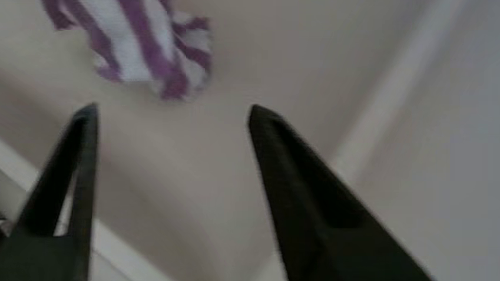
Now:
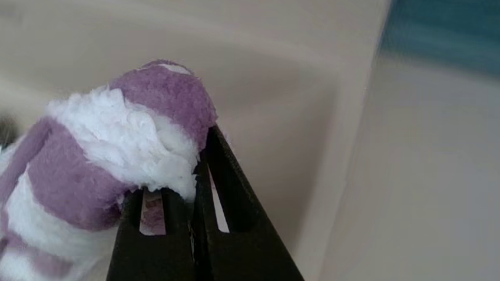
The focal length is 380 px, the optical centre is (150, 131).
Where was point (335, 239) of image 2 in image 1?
[430, 67]
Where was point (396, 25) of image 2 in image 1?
out of view
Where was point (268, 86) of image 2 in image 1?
out of view
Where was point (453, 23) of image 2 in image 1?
out of view
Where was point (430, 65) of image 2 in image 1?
out of view
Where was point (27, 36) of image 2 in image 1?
out of view
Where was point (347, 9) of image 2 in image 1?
out of view
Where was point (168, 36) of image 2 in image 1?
out of view
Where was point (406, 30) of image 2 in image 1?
out of view
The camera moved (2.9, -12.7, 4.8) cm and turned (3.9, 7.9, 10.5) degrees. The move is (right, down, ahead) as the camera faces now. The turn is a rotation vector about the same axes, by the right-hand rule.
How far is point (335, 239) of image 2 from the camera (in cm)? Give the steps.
Match in image 1: (430, 67)
Lens distortion: small
Corrected for the turn = (430, 67) rotated by (-3.9, -7.9, -10.5) degrees = (342, 57)
Parallax in y = 57 − 239 = -182 px
Pixels from centre = 57 − 131 = -74 px
Depth = (focal length × move down − pixels from centre × move ahead) / parallax = (380 × (-12.7) − (-74) × 4.8) / (-182) = (-4826 − (-355.2)) / (-182) = -4470.8 / (-182) = 24.6 cm
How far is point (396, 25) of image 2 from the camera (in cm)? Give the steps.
Match in image 1: out of view, so can't triangulate
Estimated depth ≈ 26.2 cm
